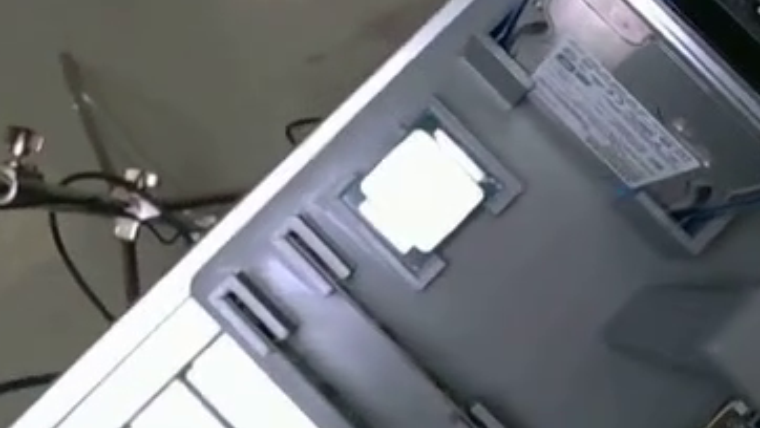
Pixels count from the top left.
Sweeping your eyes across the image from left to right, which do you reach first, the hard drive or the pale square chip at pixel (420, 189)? the pale square chip
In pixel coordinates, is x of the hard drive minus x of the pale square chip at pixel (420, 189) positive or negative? positive
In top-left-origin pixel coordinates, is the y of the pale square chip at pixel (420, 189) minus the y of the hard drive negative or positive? positive
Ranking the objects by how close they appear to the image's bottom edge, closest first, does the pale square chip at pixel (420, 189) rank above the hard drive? yes
